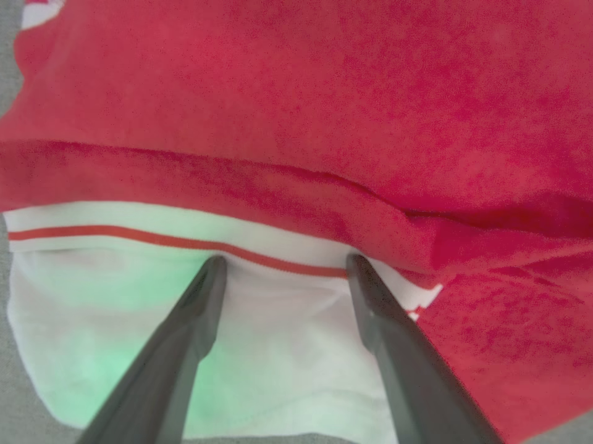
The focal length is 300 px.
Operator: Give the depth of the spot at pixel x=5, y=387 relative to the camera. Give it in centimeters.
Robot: The camera is 13.7cm from the spot at pixel x=5, y=387.
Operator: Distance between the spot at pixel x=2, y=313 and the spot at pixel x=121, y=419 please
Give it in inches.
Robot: Looks like 5.1in.
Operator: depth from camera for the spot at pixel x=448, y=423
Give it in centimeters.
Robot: It's 5.5cm away.
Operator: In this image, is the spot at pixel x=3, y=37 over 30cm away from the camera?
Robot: no
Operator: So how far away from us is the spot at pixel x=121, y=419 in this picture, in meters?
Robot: Around 0.054m.
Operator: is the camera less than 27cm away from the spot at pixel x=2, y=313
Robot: yes
